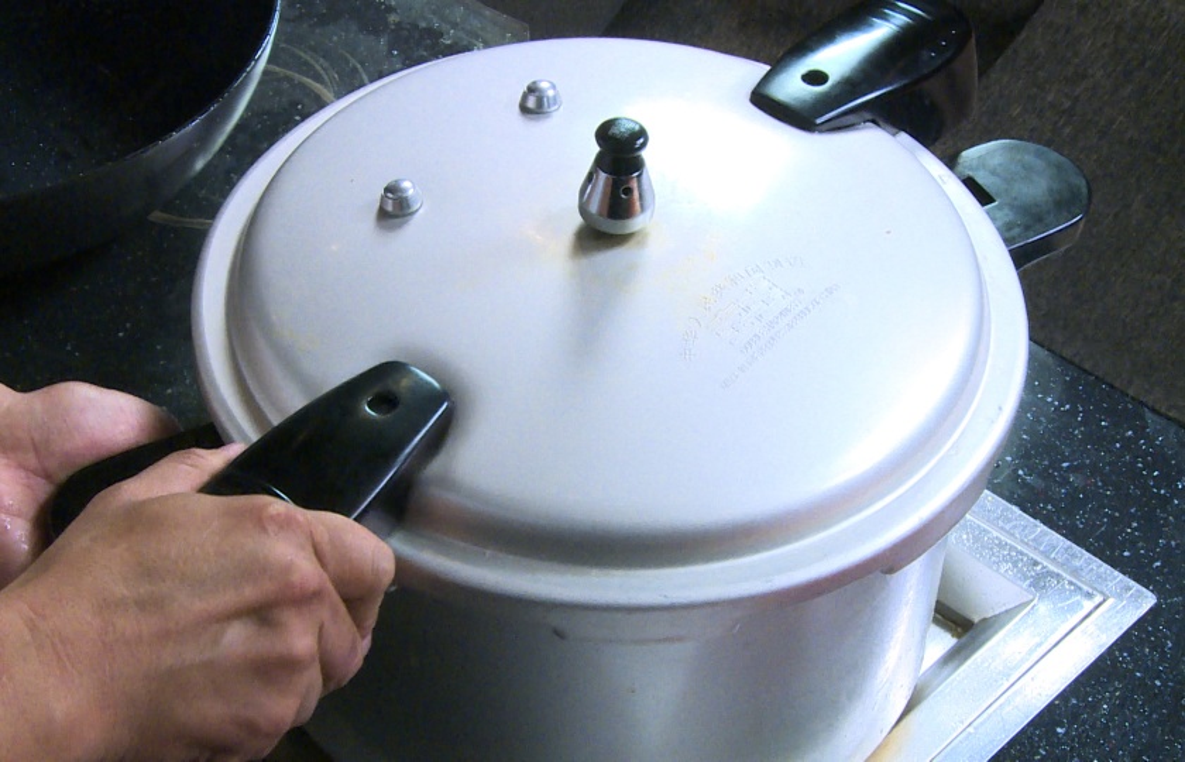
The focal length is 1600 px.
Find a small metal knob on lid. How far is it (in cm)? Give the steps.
Pixel: (618, 179)
Edge pixels: (614, 233), (622, 117)
Size in pixels = √((622 - 614)² + (233 - 117)²) = 116 px
Real size ≈ 4.2 cm
Depth = focal length · real size / size in pixels = 1600 · 4.2 / 116 = 57.9 cm
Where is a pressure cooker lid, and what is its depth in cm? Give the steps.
Pixel: (642, 333)
Edge pixels: (241, 237), (1015, 390)
Size in pixels = √((1015 - 241)² + (390 - 237)²) = 789 px
Real size ≈ 29.1 cm
Depth = focal length · real size / size in pixels = 1600 · 29.1 / 789 = 59.0 cm
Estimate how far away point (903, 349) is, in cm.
58.6
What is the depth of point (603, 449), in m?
0.552
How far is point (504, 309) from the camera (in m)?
0.583
